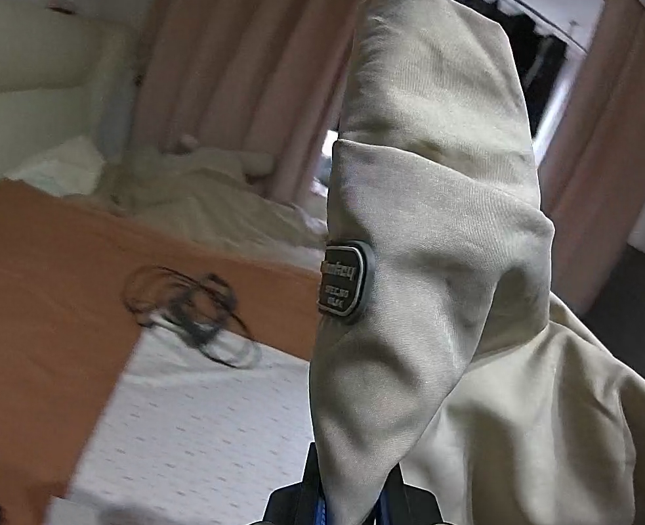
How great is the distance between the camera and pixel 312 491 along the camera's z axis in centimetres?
8.5

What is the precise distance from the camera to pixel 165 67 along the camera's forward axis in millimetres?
1283

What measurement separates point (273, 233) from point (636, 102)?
1.718 meters

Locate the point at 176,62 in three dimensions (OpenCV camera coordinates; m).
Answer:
(-0.524, -0.750, 1.281)

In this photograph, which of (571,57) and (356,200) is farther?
(571,57)

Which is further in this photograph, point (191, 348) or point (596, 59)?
point (596, 59)

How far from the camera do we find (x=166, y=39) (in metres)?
1.239

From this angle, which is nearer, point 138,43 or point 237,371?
point 237,371

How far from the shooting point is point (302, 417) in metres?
0.677

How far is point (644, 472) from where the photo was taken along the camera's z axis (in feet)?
0.408

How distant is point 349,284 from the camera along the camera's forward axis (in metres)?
0.091

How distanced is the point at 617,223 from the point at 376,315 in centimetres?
213.3

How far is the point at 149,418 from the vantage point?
537 mm

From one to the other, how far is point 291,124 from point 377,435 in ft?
4.691

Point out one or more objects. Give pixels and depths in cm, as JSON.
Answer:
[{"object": "white dotted mattress", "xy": [189, 418], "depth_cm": 57.2}, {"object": "orange sheet", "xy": [5, 313], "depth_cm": 52.5}, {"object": "large beige jacket", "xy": [432, 260], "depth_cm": 9.6}]

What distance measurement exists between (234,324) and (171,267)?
176 mm

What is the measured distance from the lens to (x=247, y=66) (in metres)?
1.317

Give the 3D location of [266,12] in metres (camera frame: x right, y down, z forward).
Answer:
(-0.206, -0.903, 1.234)
